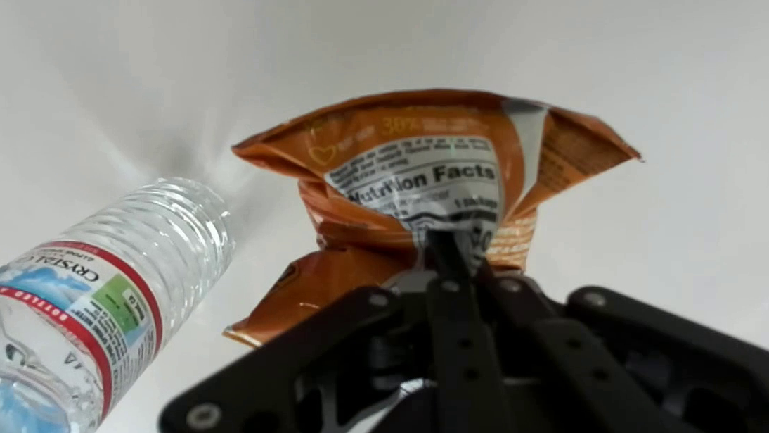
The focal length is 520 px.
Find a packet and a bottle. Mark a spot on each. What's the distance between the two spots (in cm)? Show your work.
Packet: pixel (413, 161), depth: about 14.3 cm
Bottle: pixel (32, 348), depth: about 14.6 cm
Gap across the image: about 12.0 cm
Depth gap = 14.6 - 14.3 = 0.3 cm
Total distance = sqrt(gap across the image^2 + depth gap^2) = sqrt(12.0^2 + 0.3^2) = 12.0 cm
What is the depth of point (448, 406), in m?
0.079
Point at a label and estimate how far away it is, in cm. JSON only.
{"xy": [60, 312], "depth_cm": 15.6}
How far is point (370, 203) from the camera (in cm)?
14.6
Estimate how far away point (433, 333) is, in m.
0.100
